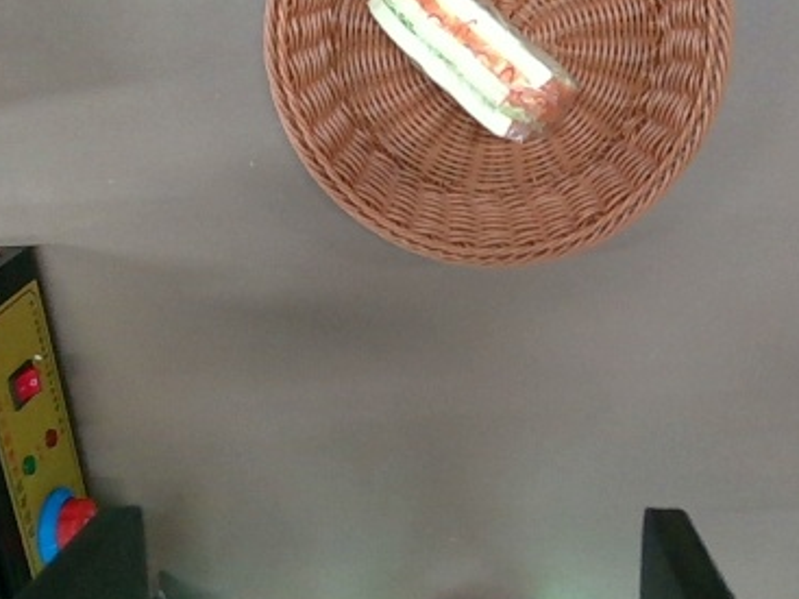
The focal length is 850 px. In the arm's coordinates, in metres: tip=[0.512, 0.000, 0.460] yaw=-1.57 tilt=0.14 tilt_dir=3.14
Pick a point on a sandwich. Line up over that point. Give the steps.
Sandwich: at (462, 44)
Going straight down, the gripper lands at: (442, 133)
Gap right in the image ≈ 0.014 m
Gap up in the image ≈ 0.066 m
Image right, in the arm's axes = (cos(yaw), sin(yaw)) = (cos(-1.57), sin(-1.57)) = (0.001, -1.000)
Image up, in the arm's axes = (-sin(yaw), cos(yaw)) = (1.000, 0.001)
Move = gap right × image right + gap up × image up = 0.014 × (0.001, -1.000) + 0.066 × (1.000, 0.001) = (0.066, -0.014) m
Goal = tip + move = (0.512, 0.000) + (0.066, -0.014) = (0.578, -0.014) m
Length of the move = √(0.066² + (-0.014)²) = 0.067 m
Already lined up (within 0.02 m)? 0.067 ≥ 0.02, so no
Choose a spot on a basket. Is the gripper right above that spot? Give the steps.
Basket: at (414, 186)
Going straight down, the gripper lands at: (442, 133)
Gap right in the image ≈ -0.020 m
Gap up in the image ≈ -0.035 m
Image right, in the arm's axes = (cos(yaw), sin(yaw)) = (cos(-1.57), sin(-1.57)) = (0.001, -1.000)
Image up, in the arm's axes = (-sin(yaw), cos(yaw)) = (1.000, 0.001)
Move = gap right × image right + gap up × image up = -0.020 × (0.001, -1.000) + (-0.035) × (1.000, 0.001) = (-0.035, 0.020) m
Goal = tip + move = (0.512, 0.000) + (-0.035, 0.020) = (0.477, 0.020) m
Length of the move = √((-0.035)² + 0.020²) = 0.040 m
Lined up (within 0.02 m)? 0.040 ≥ 0.02, so no
